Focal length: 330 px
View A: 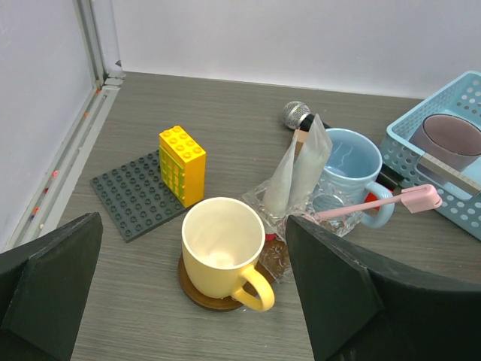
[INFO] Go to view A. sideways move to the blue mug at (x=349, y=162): right by 220 mm
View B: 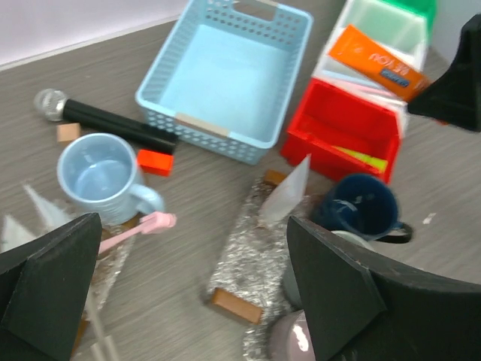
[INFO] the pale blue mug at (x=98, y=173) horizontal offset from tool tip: left by 139 mm
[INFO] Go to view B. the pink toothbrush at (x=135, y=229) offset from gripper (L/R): left by 58 mm
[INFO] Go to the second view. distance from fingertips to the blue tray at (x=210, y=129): 316 mm
